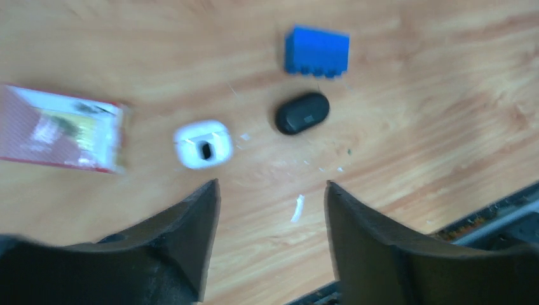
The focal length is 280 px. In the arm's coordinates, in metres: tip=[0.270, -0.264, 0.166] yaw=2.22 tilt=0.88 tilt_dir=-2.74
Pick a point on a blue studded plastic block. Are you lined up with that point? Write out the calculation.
Blue studded plastic block: at (317, 47)
Where the gripper would land if it went straight down: (231, 163)
Gap right in the image ≈ 0.085 m
Gap up in the image ≈ 0.123 m
Image right, in the arm's axes = (cos(yaw), sin(yaw)) = (cos(2.22), sin(2.22)) = (-0.605, 0.797)
Image up, in the arm's axes = (-sin(yaw), cos(yaw)) = (-0.797, -0.605)
Move = gap right × image right + gap up × image up = 0.085 × (-0.605, 0.797) + 0.123 × (-0.797, -0.605) = (-0.149, -0.007) m
Target = tip + move = (0.270, -0.264) + (-0.149, -0.007) = (0.121, -0.271) m
Length of the move = √((-0.149)² + (-0.007)²) = 0.149 m
Lined up (within 0.02 m)? 0.149 ≥ 0.02, so no
